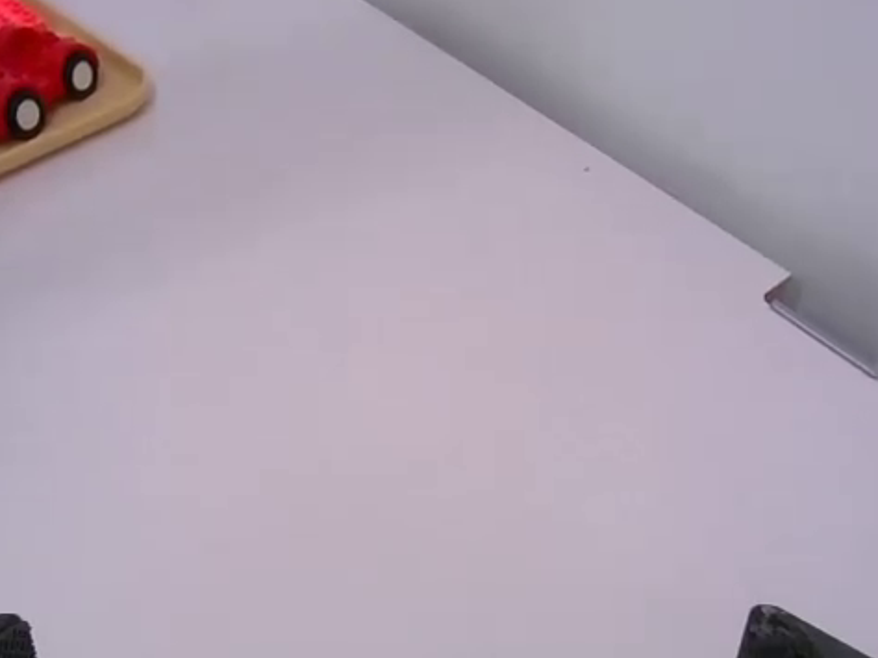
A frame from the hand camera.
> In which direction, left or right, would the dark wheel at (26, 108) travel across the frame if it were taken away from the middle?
left
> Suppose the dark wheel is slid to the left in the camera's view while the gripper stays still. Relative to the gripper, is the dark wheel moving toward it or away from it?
away from it
